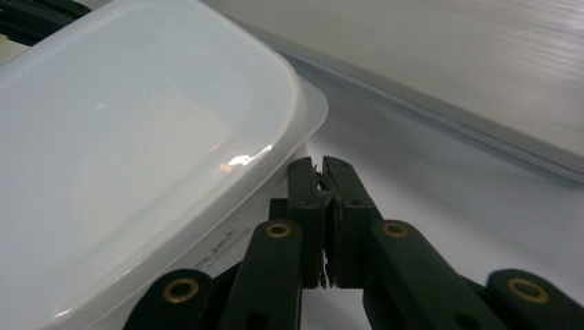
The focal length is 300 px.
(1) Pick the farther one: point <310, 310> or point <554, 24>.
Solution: point <554, 24>
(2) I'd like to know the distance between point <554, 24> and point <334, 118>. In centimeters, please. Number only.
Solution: 11.5
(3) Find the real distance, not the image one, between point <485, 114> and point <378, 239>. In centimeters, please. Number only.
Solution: 9.6
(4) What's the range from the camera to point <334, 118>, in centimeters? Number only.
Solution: 16.1
